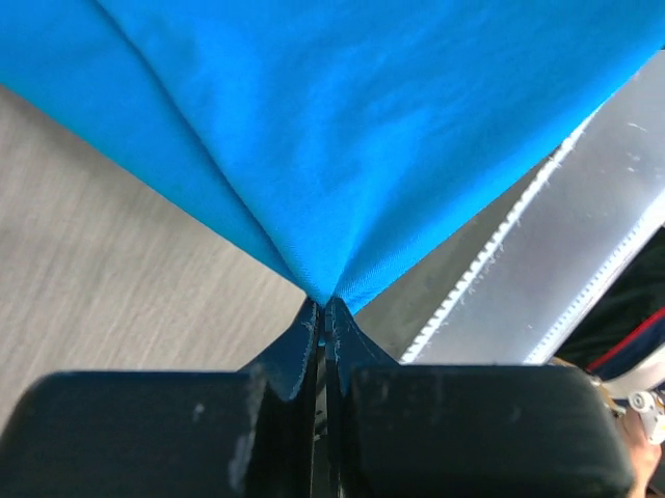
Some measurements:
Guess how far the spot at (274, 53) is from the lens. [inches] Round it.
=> 6in
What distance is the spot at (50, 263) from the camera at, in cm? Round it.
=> 17cm
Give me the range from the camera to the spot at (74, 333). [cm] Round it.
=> 19cm
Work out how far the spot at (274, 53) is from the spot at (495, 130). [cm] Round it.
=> 8cm
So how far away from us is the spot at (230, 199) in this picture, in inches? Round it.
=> 5in
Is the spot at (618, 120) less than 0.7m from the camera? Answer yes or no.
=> yes
